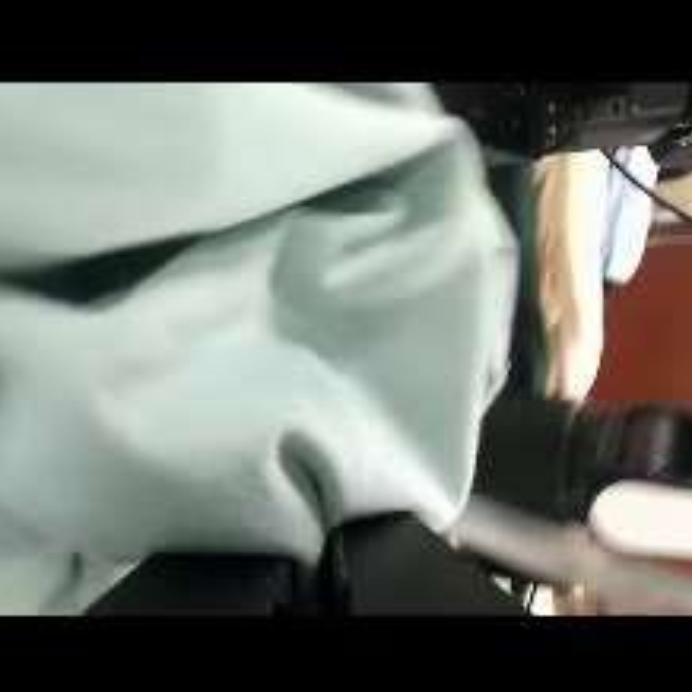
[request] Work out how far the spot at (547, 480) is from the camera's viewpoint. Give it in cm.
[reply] 52.1
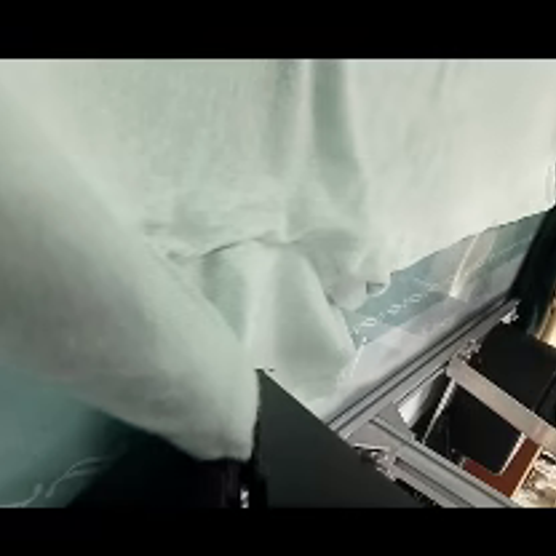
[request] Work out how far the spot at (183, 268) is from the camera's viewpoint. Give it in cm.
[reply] 20.8
